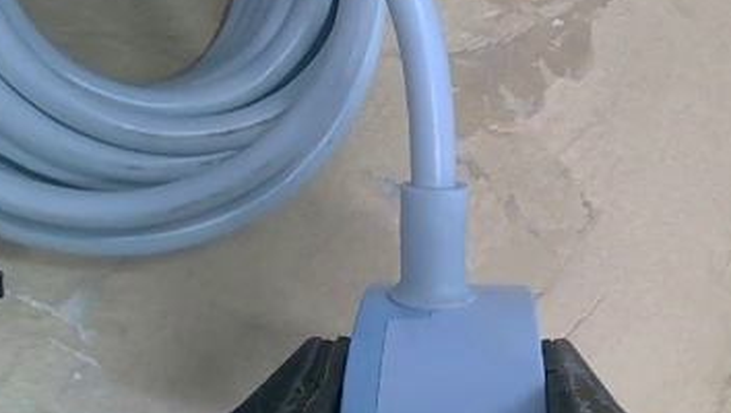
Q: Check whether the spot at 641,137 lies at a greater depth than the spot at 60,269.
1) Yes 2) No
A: 1) Yes
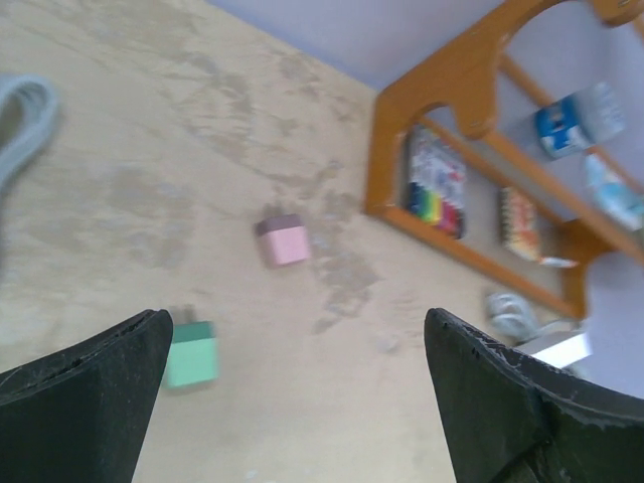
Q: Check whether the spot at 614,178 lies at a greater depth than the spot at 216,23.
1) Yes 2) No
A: 1) Yes
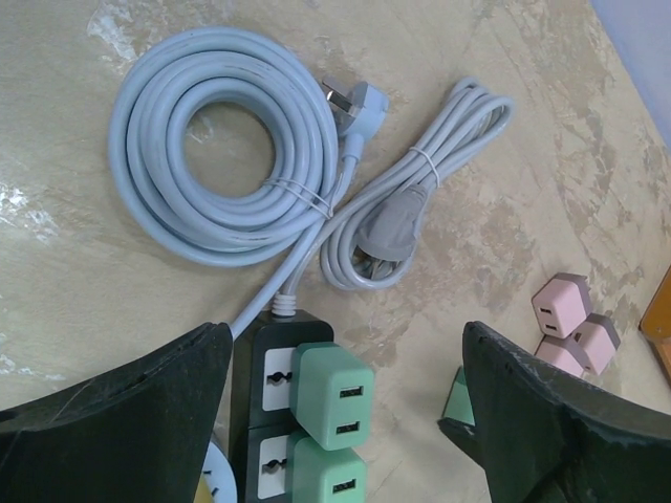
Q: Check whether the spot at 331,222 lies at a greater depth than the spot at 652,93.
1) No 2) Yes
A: 1) No
